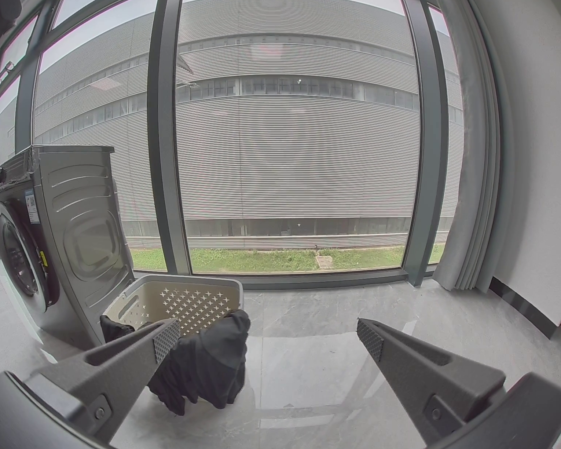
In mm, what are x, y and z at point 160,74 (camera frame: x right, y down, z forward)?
(-549, -715, 643)

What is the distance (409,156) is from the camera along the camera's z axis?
39.25 inches

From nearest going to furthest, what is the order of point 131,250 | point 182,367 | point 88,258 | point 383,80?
point 182,367 < point 88,258 < point 383,80 < point 131,250

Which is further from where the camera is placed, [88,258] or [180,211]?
[180,211]

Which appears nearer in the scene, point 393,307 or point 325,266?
point 393,307

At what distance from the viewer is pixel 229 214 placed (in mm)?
1019

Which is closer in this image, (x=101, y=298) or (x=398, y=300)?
(x=101, y=298)

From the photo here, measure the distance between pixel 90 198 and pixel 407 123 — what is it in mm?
1608

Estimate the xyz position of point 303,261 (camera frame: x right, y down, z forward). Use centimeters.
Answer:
(13.8, 22.6, 114.5)

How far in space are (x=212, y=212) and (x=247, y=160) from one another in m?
0.344

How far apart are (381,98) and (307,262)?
3.456 feet

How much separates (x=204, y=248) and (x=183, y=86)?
92.2 cm

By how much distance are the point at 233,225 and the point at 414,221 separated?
112.6cm

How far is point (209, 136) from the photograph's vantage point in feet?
2.898

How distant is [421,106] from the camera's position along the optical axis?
0.896 meters

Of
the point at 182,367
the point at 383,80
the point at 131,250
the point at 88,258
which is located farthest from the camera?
the point at 131,250

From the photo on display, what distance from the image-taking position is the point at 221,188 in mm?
972

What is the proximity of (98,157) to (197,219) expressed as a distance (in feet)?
1.953

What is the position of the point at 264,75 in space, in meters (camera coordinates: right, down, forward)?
(-0.064, -0.748, 0.804)

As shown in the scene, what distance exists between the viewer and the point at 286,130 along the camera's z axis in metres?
0.909

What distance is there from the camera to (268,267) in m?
1.139

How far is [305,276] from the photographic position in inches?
45.47

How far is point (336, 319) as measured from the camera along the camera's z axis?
0.865m
